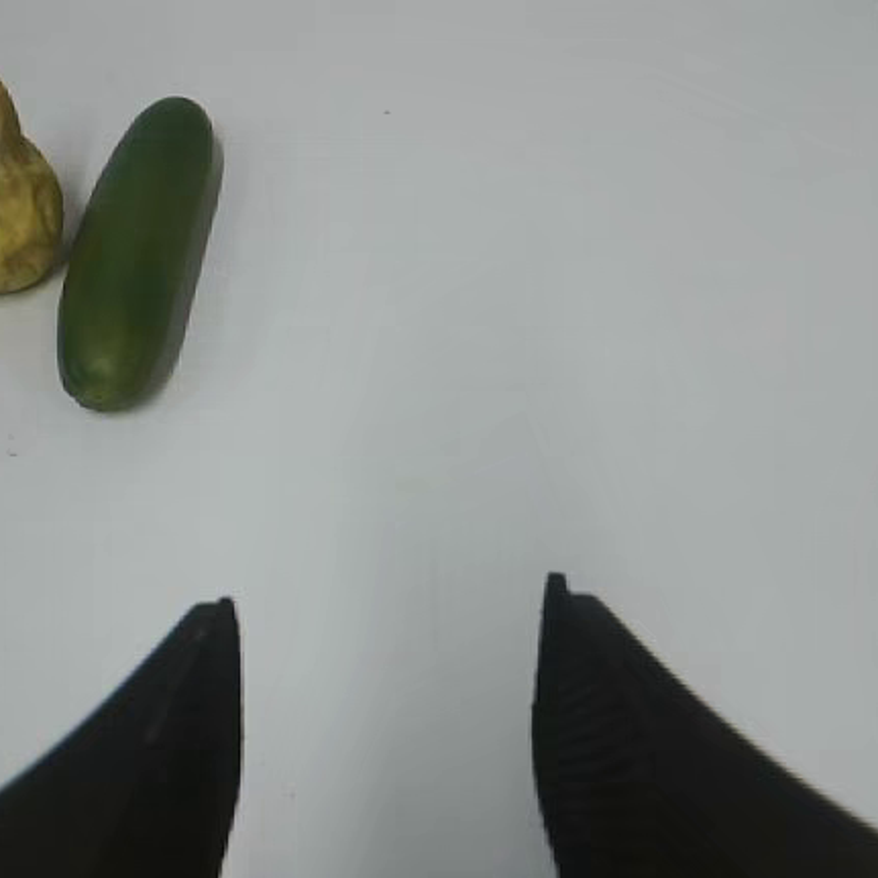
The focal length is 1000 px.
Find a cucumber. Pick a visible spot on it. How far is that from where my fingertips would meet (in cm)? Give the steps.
Where the fingertips would meet: pixel (390, 661), depth ≈ 12.1 cm
Cucumber: pixel (137, 247), depth ≈ 41.3 cm
Forward = object depth - fingertip depth = 41.3 - 12.1 = 29.2 cm
Right of the fingertips ≈ -10.7 cm
Down from the fingertips ≈ -11.0 cm
Distance = √(forward² + right² + down²) = √(29.2² + (-10.7)² + (-11.0)²) = 33.0 cm
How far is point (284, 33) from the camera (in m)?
0.556
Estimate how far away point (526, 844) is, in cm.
31.2
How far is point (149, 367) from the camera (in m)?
0.398
